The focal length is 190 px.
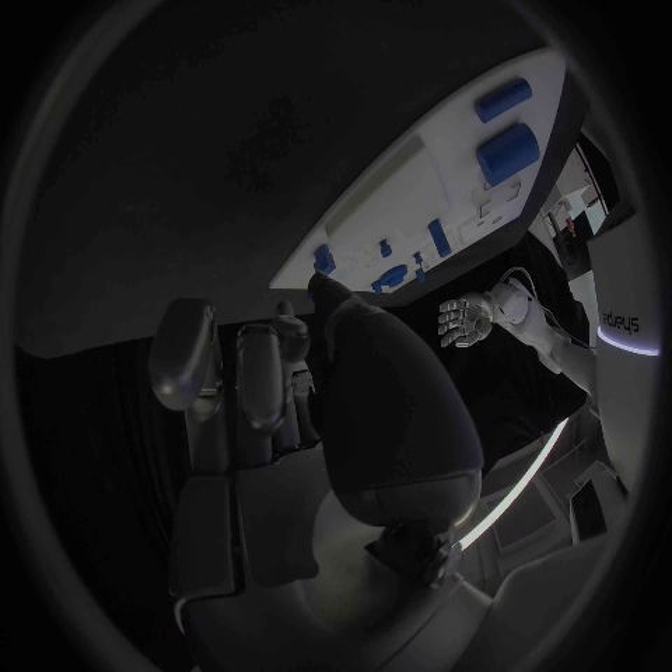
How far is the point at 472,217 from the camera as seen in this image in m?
0.24

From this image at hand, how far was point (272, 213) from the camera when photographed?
15.0 cm

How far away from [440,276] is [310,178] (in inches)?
23.94

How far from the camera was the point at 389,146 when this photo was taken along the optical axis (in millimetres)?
118

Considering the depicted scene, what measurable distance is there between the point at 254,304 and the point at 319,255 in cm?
14.3

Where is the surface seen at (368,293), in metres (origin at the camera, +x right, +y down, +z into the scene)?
(0.094, -0.084, 0.455)

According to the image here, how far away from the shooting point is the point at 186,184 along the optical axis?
90 millimetres

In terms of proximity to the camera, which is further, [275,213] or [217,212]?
[275,213]

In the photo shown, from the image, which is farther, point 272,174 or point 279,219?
point 279,219

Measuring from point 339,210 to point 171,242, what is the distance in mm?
154

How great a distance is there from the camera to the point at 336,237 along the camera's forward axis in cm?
17.5

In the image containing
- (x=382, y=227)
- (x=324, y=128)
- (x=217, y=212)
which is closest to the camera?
(x=324, y=128)

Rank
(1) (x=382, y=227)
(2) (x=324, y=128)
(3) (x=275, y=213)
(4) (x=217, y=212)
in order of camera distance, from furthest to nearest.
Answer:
(1) (x=382, y=227), (3) (x=275, y=213), (4) (x=217, y=212), (2) (x=324, y=128)

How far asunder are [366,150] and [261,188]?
3.37 inches

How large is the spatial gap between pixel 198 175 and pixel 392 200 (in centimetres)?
15.7

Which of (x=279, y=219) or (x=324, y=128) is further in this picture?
(x=279, y=219)

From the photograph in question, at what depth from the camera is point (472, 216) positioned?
0.24 metres

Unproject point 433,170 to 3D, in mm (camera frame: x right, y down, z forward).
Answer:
(88, -114, 124)

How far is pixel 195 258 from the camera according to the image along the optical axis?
0.15 metres

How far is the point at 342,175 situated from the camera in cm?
13.8

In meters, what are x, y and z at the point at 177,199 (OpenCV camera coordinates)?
(-0.109, -0.078, 0.095)

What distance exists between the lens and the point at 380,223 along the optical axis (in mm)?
178

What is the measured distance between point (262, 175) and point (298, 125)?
0.132 feet
